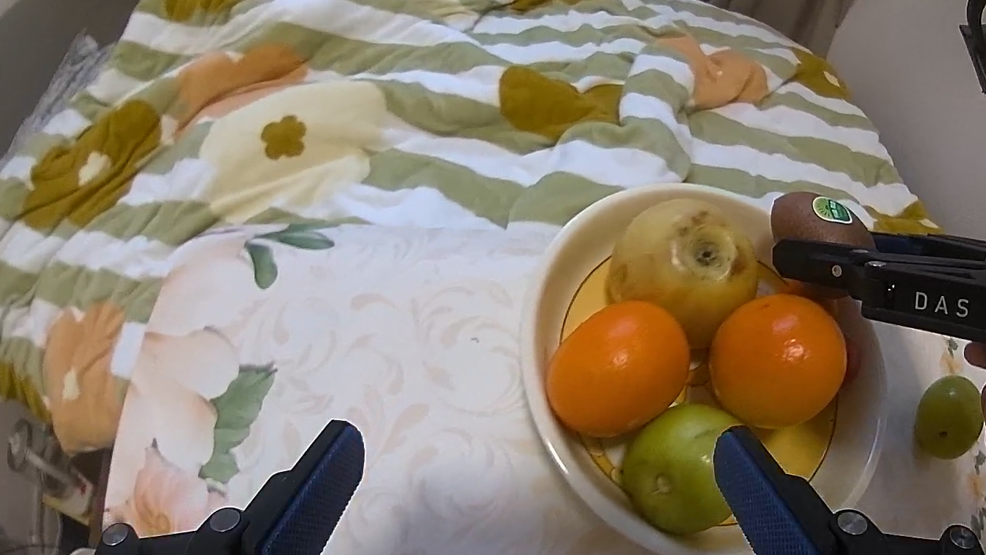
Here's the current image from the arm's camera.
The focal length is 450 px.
The smaller orange at (618, 370) is roughly 6 cm across.
Of the bowl and the green fruit at (667, 469), the one farther from the camera is the bowl.
The camera is separated from the big orange at (777, 354) by 15 cm.
The smaller orange at (618, 370) lies at roughly 16 cm from the camera.
